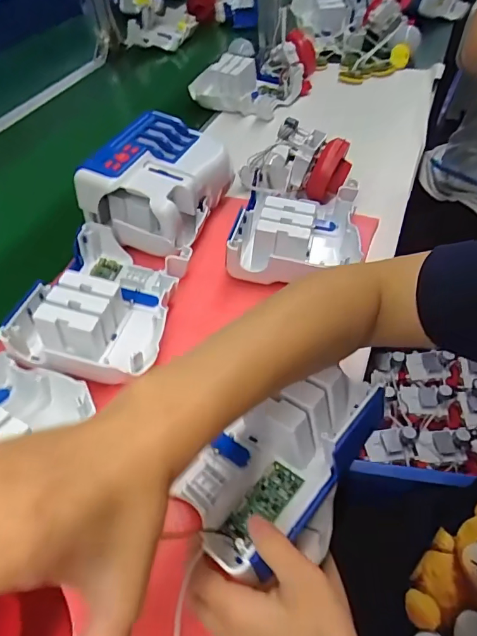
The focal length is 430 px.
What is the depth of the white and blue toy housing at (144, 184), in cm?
56.2
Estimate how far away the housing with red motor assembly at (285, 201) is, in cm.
53.3
